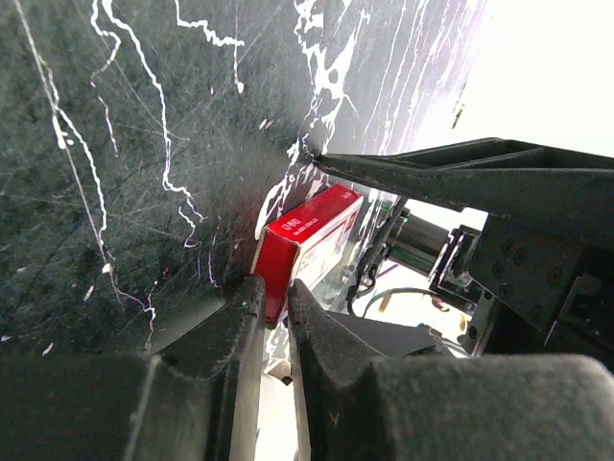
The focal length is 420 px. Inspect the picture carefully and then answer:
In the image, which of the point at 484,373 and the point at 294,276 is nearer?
the point at 484,373

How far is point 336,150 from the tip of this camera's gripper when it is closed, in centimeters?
6.5

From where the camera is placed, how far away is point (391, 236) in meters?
0.482

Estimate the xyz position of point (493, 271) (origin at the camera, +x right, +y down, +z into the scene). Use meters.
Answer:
(0.077, 0.017, 0.176)

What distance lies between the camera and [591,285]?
141 mm

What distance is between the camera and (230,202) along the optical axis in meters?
0.111

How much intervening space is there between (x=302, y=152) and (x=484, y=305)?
110 mm

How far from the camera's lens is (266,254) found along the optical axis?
14.4 cm

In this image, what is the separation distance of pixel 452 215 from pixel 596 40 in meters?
0.291

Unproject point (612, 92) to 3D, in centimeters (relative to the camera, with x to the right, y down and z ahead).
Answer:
(39.4, -17.8, 55.7)

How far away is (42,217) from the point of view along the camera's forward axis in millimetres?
59

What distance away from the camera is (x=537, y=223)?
12.1 cm

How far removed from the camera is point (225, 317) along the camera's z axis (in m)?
0.099

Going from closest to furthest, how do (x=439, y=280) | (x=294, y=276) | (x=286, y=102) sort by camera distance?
(x=286, y=102)
(x=294, y=276)
(x=439, y=280)

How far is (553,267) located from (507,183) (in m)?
0.044

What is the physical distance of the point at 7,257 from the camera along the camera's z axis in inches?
2.21

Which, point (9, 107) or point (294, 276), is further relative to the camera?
point (294, 276)

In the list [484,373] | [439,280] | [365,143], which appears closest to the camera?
[484,373]

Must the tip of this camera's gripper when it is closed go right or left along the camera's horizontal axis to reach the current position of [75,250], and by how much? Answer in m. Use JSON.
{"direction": "left", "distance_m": 0.027}

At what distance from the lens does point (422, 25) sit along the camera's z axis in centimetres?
22.1

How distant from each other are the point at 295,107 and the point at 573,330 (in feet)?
0.372

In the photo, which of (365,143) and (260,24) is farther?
(365,143)

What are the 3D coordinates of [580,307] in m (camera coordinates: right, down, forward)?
(0.092, 0.026, 0.144)

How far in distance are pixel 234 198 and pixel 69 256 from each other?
0.051 meters

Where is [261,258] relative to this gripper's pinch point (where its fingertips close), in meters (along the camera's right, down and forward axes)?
(-0.004, -0.009, -0.003)

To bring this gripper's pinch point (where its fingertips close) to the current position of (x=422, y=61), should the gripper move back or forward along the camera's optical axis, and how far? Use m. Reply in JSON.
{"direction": "forward", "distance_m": 0.111}

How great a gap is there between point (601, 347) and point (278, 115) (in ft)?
0.385
